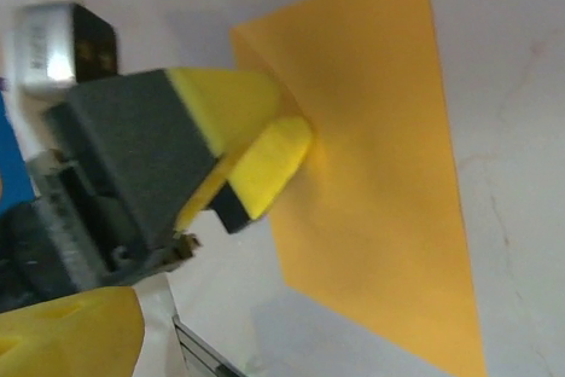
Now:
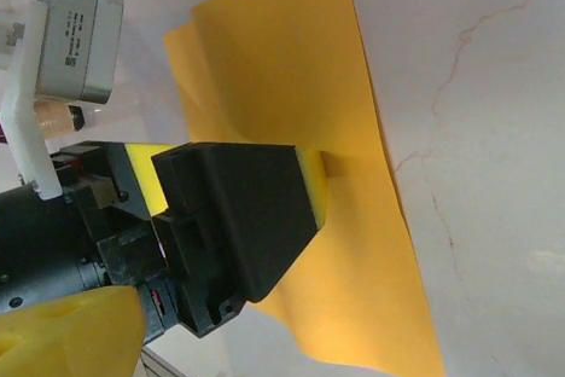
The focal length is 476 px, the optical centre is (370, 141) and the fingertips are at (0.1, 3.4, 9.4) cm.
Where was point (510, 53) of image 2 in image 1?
out of view
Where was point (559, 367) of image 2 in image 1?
out of view
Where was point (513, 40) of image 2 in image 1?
out of view
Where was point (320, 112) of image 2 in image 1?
[388, 110]
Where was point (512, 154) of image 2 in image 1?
out of view
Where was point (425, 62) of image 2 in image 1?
[497, 69]
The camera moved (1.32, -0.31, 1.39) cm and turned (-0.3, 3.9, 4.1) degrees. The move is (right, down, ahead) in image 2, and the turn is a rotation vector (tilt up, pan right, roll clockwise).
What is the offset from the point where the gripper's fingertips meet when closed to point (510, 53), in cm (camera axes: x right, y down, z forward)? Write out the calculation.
Match in image 1: out of view, so can't triangulate
Depth by eye ~ 13.7 cm
Right of the camera = (x - centre x) * depth / focal length = (510 - 370) * 13.7 / 476 = 4.0 cm
Down from the camera = (y - centre y) * depth / focal length = (53 - 141) * 13.7 / 476 = -2.5 cm
Offset = (right, down, depth) - fingertips = (4.0, -2.5, 13.7) - (0.1, 3.4, 9.4) = (3.9, -5.9, 4.3) cm
If I closed now, would that point be between the fingertips? no
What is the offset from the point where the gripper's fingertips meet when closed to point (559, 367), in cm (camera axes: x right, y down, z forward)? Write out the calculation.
Match in image 1: out of view, so can't triangulate
Depth by eye ~ 15.8 cm
Right of the camera = (x - centre x) * depth / focal length = (559 - 370) * 15.8 / 476 = 6.3 cm
Down from the camera = (y - centre y) * depth / focal length = (367 - 141) * 15.8 / 476 = 7.5 cm
Offset = (right, down, depth) - fingertips = (6.3, 7.5, 15.8) - (0.1, 3.4, 9.4) = (6.2, 4.1, 6.4) cm
If I closed now, would that point be between the fingertips? no
